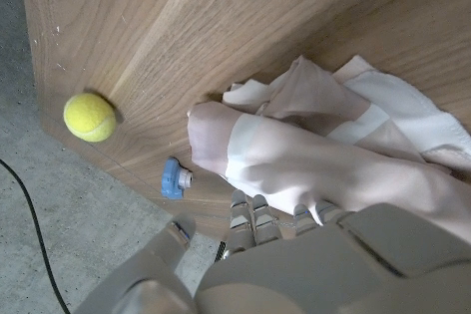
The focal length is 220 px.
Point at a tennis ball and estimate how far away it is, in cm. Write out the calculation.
Location: (90, 114)
Endpoints: (73, 134), (105, 102)
Span in pixels = sqrt((105 - 73)^2 + (134 - 102)^2) = 45 px
True span ≈ 7.8 cm
Depth = focal length * true span / span in pixels = 220 * 7.8 / 45 = 38.1 cm
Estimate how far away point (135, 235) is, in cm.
119.9
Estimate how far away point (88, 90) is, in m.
0.380
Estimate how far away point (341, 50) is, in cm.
15.3
